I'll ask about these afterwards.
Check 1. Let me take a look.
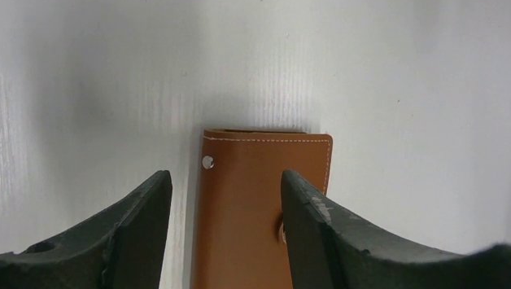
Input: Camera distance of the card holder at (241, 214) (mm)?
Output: I'd say 184mm.
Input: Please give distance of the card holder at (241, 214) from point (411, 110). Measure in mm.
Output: 161mm
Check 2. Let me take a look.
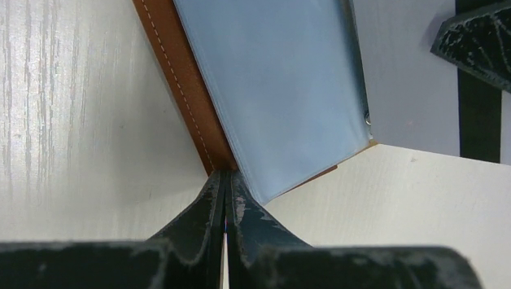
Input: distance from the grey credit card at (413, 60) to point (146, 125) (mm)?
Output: Roughly 100mm in a straight line.
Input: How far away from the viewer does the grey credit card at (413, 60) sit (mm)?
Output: Approximately 126mm.
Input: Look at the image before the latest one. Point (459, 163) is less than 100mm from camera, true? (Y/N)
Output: N
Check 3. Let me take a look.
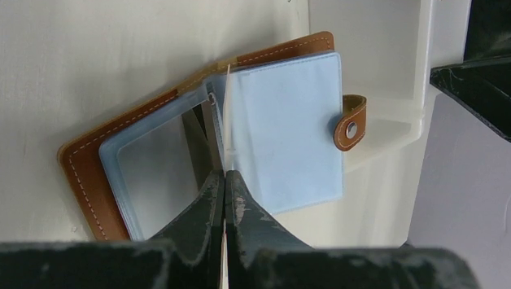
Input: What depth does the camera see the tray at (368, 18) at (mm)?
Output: Approximately 220mm.
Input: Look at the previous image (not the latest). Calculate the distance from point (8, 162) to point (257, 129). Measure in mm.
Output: It's about 92mm.
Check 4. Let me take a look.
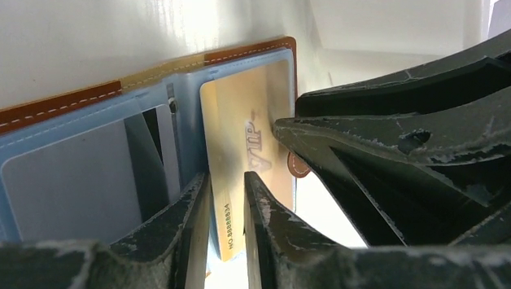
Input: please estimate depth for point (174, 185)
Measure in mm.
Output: Roughly 123mm from the viewpoint.
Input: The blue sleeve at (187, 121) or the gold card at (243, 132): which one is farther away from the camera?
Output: The gold card lies farther out.
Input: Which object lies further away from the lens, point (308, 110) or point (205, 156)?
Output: Point (308, 110), by depth.
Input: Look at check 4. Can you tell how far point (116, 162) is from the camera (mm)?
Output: Approximately 103mm.
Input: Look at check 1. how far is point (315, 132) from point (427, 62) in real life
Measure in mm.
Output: approx 116mm
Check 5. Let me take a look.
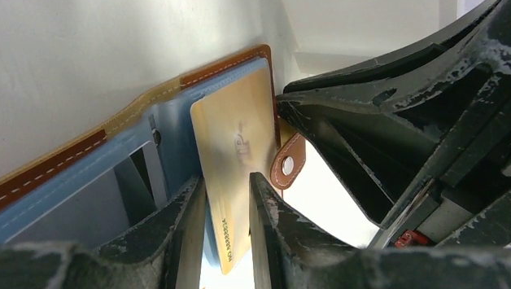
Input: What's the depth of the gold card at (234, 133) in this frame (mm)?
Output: Close to 148mm.
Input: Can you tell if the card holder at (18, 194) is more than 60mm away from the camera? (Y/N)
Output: Y
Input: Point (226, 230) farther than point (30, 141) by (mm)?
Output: It's 64mm deeper.
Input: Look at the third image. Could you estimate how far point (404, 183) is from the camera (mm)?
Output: About 579mm from the camera.
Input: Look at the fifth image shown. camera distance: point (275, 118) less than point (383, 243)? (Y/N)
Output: N
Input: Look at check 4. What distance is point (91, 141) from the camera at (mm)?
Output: Depth: 96mm.
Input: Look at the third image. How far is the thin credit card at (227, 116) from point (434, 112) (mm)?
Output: I get 629mm.
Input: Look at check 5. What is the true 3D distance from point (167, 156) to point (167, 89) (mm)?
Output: The distance is about 24mm.
